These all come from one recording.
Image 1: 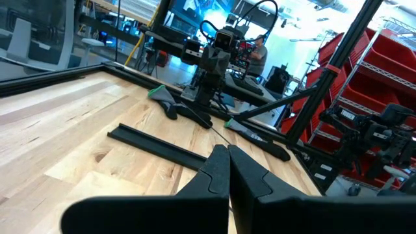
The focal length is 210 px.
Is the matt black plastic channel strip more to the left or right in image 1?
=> left
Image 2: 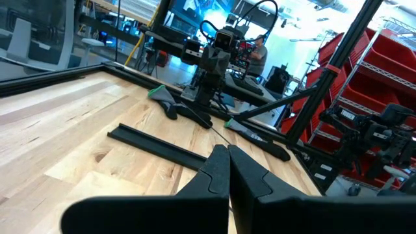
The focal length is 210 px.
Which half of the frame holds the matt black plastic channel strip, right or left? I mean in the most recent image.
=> left
